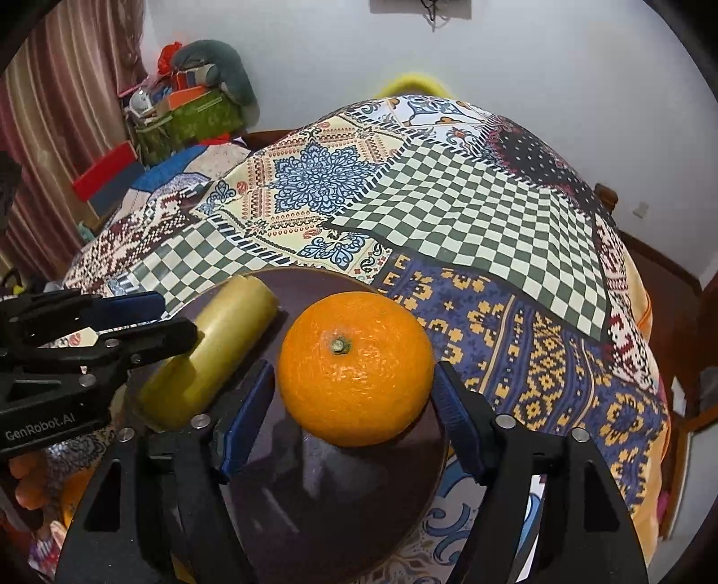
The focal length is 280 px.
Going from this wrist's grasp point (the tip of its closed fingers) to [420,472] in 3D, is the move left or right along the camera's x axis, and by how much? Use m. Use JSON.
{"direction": "right", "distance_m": 0.029}

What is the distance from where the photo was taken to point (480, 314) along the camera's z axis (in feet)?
0.55

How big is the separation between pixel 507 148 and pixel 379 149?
0.600 ft

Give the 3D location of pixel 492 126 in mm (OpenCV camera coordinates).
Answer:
(211, -256, 318)

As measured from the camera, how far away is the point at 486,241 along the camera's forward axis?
8.27 inches

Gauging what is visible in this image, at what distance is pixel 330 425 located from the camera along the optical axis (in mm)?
91

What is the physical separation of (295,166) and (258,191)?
0.07 m

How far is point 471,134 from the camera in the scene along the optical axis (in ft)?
1.01

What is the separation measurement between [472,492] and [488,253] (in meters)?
0.17

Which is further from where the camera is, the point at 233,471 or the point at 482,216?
the point at 482,216

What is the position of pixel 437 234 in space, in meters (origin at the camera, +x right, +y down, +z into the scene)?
(0.073, -0.054, 0.223)

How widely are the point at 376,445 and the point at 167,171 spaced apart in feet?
3.24

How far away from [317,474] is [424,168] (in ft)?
1.01

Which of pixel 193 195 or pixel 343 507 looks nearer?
pixel 343 507

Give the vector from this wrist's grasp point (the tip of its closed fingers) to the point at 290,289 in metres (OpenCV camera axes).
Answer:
(-0.039, -0.042, 0.041)

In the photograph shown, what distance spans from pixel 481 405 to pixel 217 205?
1.052ft

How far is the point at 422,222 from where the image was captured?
23.5cm

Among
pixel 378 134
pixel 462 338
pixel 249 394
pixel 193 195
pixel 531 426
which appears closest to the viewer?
pixel 249 394

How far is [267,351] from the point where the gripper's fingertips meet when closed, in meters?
0.05

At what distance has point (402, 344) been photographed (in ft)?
0.32

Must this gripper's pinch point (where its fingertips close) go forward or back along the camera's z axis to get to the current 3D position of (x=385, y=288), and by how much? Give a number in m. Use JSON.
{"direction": "forward", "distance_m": 0.069}

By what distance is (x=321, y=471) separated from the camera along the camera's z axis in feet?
0.37

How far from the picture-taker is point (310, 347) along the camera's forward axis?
100 millimetres

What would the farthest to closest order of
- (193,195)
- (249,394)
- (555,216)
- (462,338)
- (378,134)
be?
1. (378,134)
2. (193,195)
3. (555,216)
4. (462,338)
5. (249,394)

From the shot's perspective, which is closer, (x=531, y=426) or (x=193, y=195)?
(x=531, y=426)

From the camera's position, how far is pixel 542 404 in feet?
0.40

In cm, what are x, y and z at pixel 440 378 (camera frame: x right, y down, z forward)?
(3.4, 3.1, 9.9)
